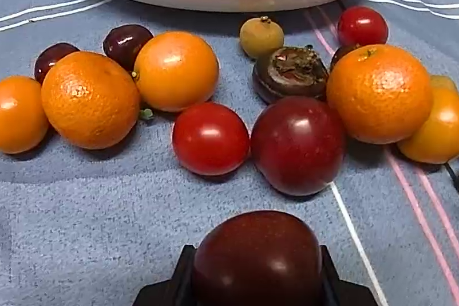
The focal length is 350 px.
> How wide must the gripper open to fit around the red tomato seen at (210, 137)? Roughly is fine. Answer in a sentence.
The red tomato seen at (210, 137) measures 29 millimeters across.
> Need the closer of the big orange seen at (379, 94) and the small tomato seen at (362, 26) to the camera. Answer in a sentence.
Depth-wise, of the big orange seen at (379, 94) and the small tomato seen at (362, 26), the nearer is the big orange.
> In terms of distance to the camera, which is greater: the small tan fruit seen at (261, 37) or the red tomato seen at (210, 137)? Answer in a sentence.
Depth comparison of the small tan fruit seen at (261, 37) and the red tomato seen at (210, 137): the farther is the small tan fruit.
